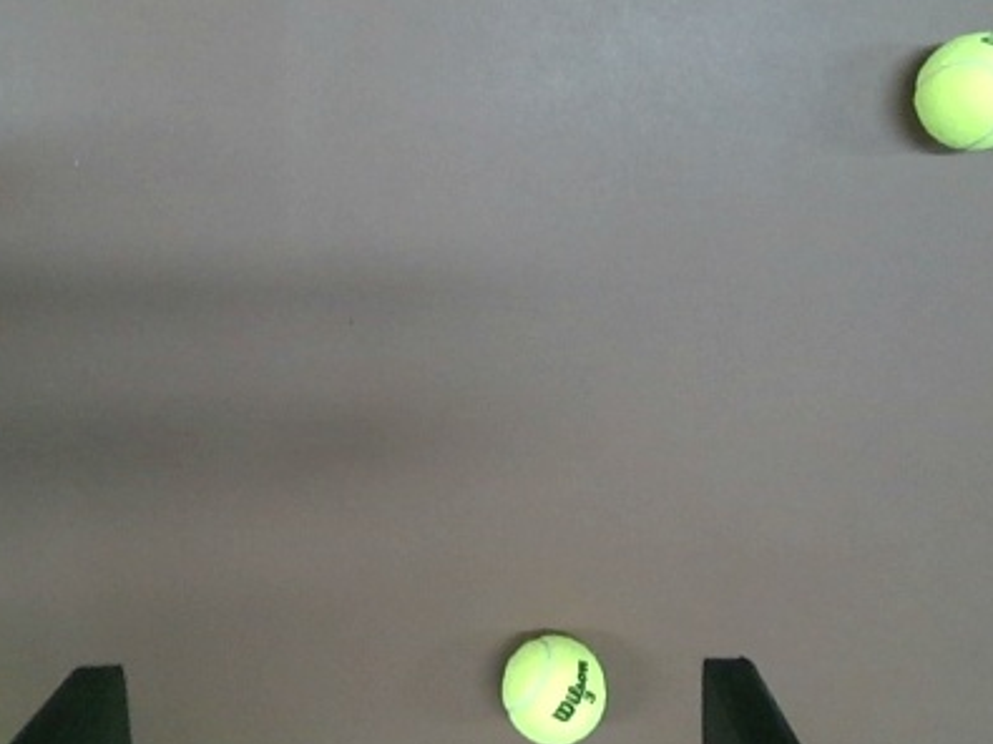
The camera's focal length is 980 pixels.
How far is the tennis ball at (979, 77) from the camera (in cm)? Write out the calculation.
Physical size ≈ 6.5 cm
Edge pixels: (979, 33), (979, 149)
Size in pixels = 149 − 33 = 116 px
Distance = focal length × physical size ÷ size in pixels = 980 × 6.5 ÷ 116 = 54.9 cm
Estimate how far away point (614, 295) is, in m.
0.62
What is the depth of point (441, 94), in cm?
60.2
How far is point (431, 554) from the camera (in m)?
0.66
